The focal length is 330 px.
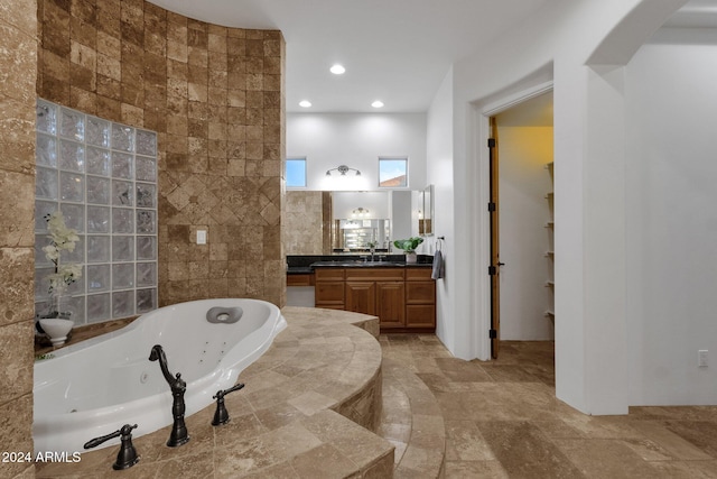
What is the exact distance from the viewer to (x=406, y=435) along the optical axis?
154 cm

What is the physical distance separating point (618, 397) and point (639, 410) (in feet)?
0.78

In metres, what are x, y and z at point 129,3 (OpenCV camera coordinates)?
(-1.60, -1.64, 2.30)

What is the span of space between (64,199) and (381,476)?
7.60ft

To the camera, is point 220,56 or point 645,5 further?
point 220,56

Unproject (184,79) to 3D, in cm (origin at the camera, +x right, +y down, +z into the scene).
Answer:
(-136, -125, 257)

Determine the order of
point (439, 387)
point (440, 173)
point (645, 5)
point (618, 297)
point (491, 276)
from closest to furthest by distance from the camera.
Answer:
point (645, 5), point (618, 297), point (439, 387), point (491, 276), point (440, 173)

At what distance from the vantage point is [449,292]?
10.5ft

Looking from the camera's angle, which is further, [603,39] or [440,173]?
[440,173]

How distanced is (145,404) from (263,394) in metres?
0.41

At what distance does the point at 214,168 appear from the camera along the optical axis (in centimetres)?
267

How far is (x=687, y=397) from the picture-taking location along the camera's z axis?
2.17 metres

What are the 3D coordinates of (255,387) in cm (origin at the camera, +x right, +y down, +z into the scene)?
(-43, 62, 139)

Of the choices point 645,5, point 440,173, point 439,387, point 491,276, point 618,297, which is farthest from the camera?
point 440,173

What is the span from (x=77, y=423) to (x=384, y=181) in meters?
3.88

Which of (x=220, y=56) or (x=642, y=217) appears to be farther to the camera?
(x=220, y=56)

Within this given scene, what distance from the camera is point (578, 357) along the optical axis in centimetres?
208

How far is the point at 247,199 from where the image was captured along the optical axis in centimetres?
273

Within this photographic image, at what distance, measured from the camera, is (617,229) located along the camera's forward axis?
2.03 metres

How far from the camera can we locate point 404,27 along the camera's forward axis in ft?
8.70

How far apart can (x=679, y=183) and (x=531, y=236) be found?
152 cm

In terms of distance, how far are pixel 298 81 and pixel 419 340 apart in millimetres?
3085

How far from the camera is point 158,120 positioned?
2.48 metres
